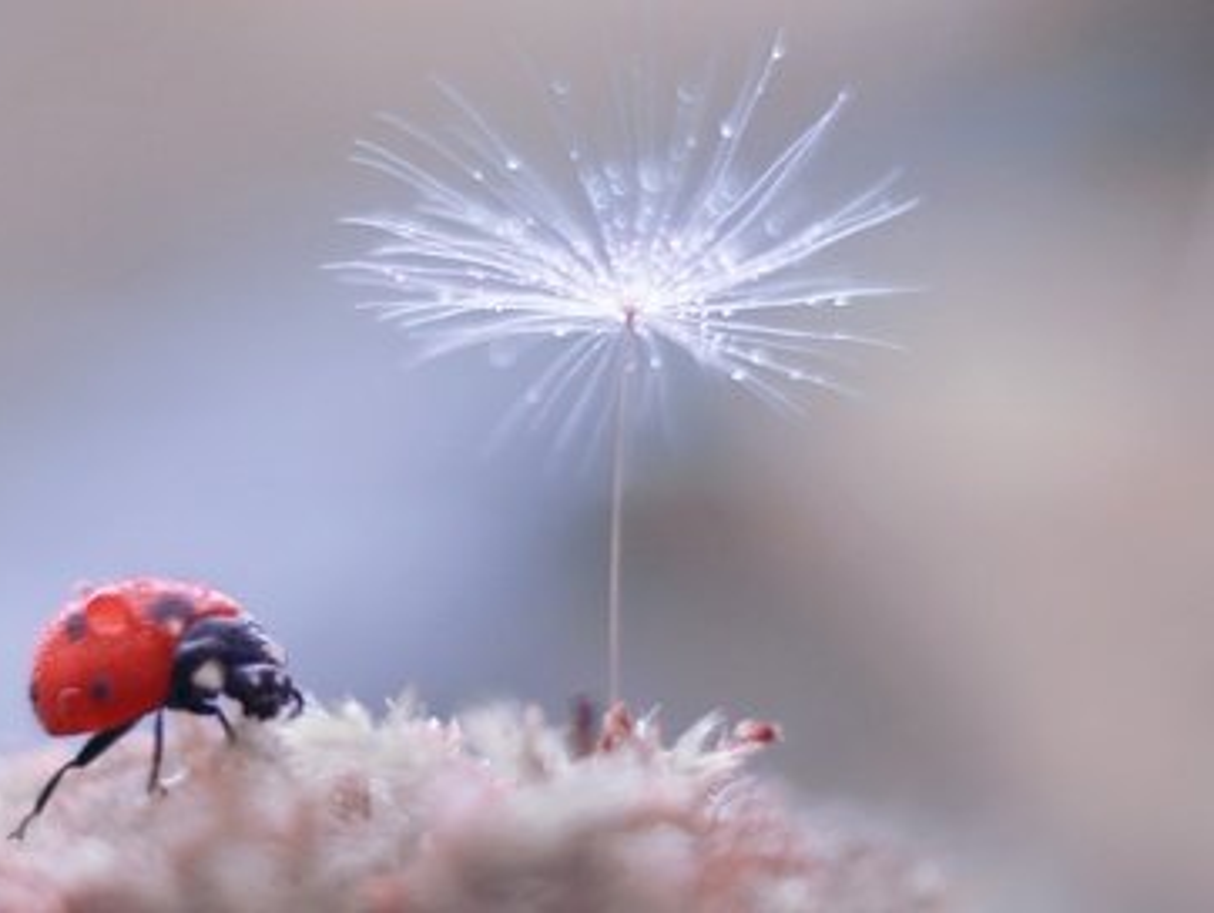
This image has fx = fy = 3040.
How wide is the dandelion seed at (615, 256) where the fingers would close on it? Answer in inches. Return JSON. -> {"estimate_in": 0.6}
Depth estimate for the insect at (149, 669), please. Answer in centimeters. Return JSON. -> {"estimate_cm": 7.1}
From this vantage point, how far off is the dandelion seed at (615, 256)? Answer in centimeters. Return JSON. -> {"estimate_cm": 8.0}
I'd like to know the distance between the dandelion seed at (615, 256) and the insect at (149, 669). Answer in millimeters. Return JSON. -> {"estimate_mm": 18}
